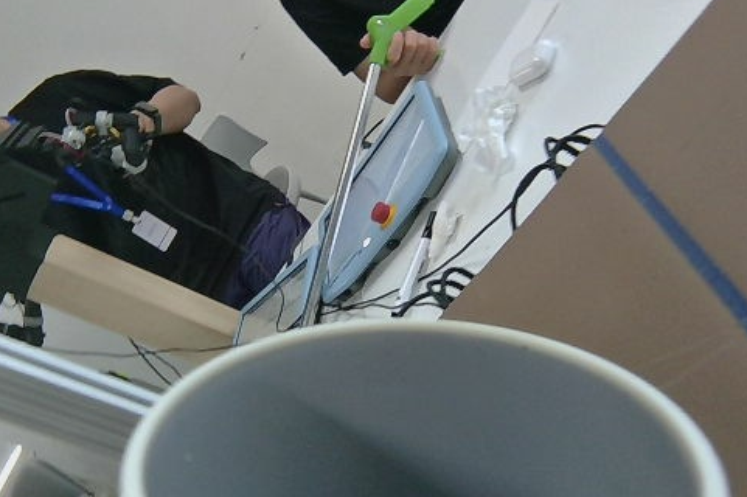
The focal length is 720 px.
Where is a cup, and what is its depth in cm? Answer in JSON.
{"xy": [396, 483], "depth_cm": 16.0}
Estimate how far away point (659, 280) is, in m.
0.396
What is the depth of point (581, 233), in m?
0.471
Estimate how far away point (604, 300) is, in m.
0.426
